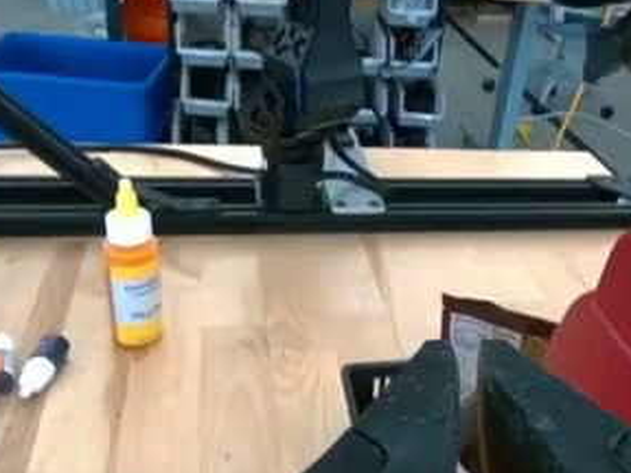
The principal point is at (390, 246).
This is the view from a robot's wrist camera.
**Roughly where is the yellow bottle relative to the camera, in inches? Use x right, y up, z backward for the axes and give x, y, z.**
[-6.5, -0.4, -17.8]

